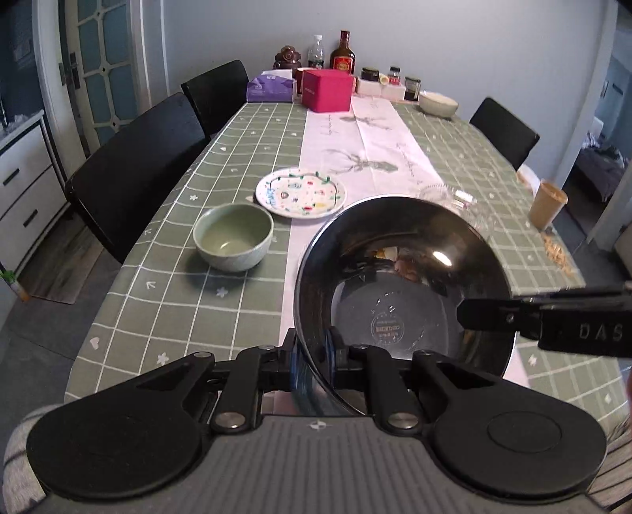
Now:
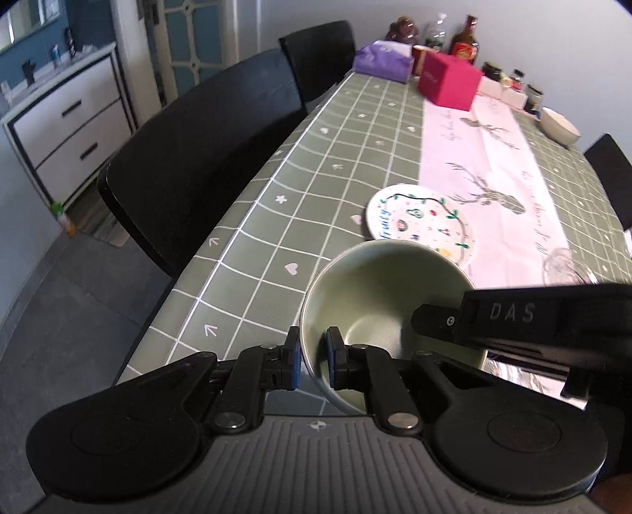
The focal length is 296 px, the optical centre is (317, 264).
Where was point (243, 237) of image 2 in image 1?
[169, 224]
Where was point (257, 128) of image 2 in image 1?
[171, 155]
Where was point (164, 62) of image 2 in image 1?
[87, 124]
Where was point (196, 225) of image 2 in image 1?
[134, 224]
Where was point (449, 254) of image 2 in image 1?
[323, 205]
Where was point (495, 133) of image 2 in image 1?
[372, 122]
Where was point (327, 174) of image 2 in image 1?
[226, 176]
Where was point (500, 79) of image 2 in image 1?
[378, 79]
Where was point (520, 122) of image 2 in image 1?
[399, 110]
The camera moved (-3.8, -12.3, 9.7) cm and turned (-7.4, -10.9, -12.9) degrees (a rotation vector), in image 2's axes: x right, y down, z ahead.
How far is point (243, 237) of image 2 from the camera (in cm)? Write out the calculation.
In image 1: (169, 224)
Lens distortion: too large to triangulate
Depth ≈ 33.1 cm
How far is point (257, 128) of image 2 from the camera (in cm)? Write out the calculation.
In image 1: (171, 155)
Lens distortion: too large to triangulate
Depth ≈ 42.8 cm
